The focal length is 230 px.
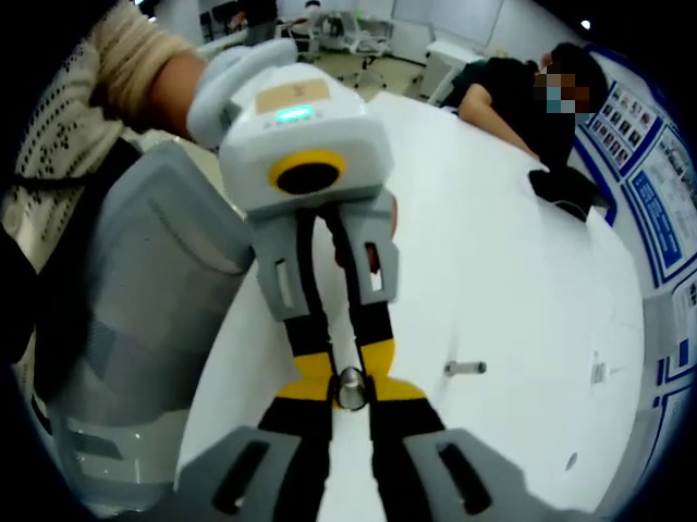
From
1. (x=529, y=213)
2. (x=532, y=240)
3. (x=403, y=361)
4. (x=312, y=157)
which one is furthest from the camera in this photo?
(x=529, y=213)

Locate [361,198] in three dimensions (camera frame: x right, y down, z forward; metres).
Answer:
(0.005, -0.039, 0.123)

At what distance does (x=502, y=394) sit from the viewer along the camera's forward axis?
19.7cm

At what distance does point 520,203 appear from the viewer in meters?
0.324

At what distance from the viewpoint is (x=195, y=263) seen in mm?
229

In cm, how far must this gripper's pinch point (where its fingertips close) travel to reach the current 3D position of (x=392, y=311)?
11.3

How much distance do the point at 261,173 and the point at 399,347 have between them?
19.9 centimetres

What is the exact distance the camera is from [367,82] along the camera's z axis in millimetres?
2018

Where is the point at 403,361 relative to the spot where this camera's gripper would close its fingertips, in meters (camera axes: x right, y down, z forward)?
(0.047, 0.030, 0.085)

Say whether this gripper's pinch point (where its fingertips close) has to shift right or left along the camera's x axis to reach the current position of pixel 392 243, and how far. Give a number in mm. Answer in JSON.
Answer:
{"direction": "right", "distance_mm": 18}

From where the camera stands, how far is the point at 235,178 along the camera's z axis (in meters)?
0.070

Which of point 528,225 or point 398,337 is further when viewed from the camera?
point 528,225

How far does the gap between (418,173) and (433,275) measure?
16.8 cm

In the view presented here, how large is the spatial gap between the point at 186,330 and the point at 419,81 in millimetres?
3427

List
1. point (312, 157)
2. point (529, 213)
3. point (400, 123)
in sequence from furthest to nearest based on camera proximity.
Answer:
point (400, 123) → point (529, 213) → point (312, 157)

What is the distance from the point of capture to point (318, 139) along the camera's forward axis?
62mm

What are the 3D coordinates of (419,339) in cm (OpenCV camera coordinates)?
(6.9, 7.3, 22.1)

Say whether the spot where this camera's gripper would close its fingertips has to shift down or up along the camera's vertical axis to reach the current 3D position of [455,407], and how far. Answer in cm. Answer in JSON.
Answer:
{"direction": "down", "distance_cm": 8.4}

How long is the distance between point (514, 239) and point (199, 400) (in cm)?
46.5

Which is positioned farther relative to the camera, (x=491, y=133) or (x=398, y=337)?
(x=491, y=133)

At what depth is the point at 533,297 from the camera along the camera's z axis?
250 mm

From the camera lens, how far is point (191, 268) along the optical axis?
223 mm

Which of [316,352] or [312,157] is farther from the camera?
[316,352]

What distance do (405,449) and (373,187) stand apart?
0.359 ft

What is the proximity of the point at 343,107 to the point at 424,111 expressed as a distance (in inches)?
19.87

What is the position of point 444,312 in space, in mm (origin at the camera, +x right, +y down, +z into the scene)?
(101, 48, 234)

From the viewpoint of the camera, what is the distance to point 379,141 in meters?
0.070
